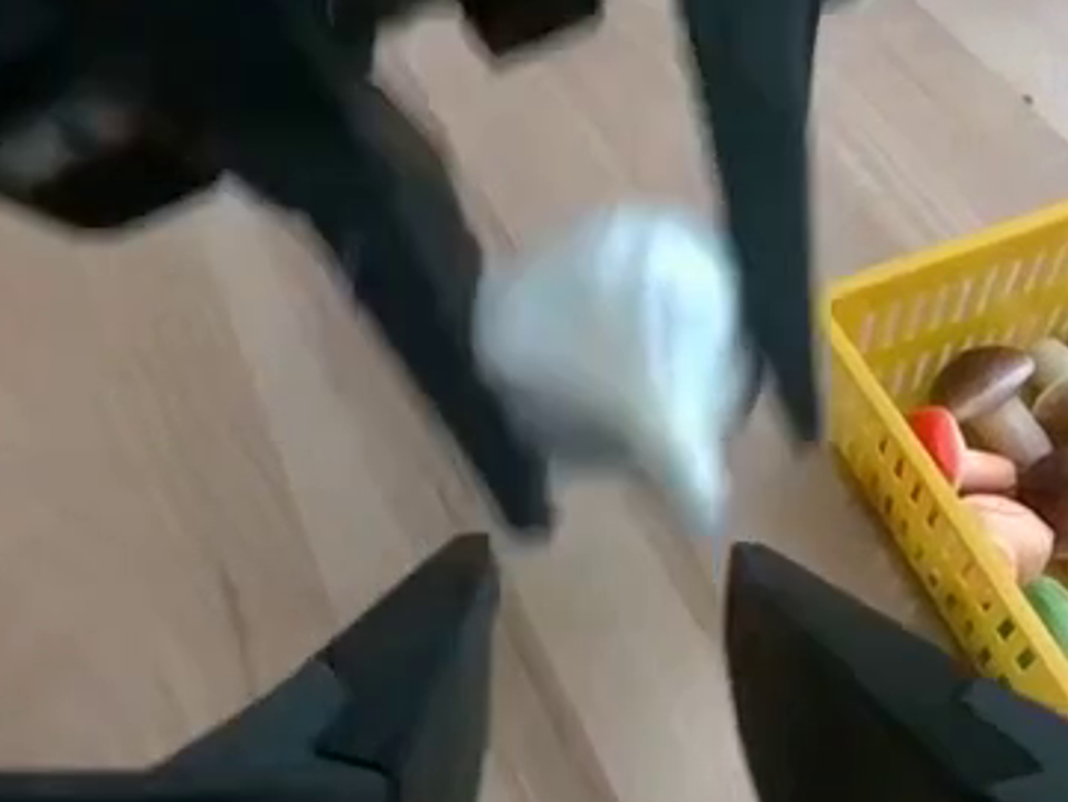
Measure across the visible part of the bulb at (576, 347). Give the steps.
True size ~ 3.5 cm
Opposite edges: (476, 322), (754, 391)
Apparent size = sqrt((754 - 476)**2 + (391 - 322)**2) = 286 px
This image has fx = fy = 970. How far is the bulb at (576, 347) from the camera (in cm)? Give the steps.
Depth = focal length * true size / apparent size = 970 * 3.5 / 286 = 11.9 cm
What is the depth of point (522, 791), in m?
0.228
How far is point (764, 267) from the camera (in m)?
0.110
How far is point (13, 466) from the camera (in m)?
0.283
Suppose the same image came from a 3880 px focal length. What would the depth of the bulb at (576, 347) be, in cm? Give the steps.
Depth = focal length * true size / apparent size = 3880 * 3.5 / 286 = 47.5 cm
